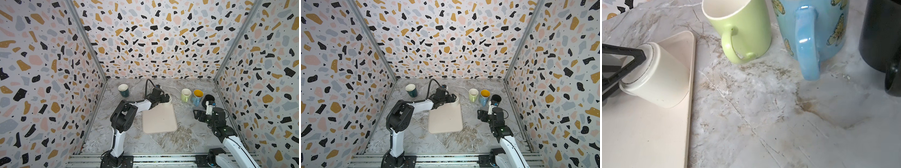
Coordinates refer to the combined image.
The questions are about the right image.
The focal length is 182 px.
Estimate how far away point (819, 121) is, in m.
0.229
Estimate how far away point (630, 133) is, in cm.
34.7
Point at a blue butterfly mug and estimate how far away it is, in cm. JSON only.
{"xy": [811, 0], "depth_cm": 16.8}
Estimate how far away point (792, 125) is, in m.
0.241
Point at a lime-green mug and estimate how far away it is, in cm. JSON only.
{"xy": [737, 16], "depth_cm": 21.8}
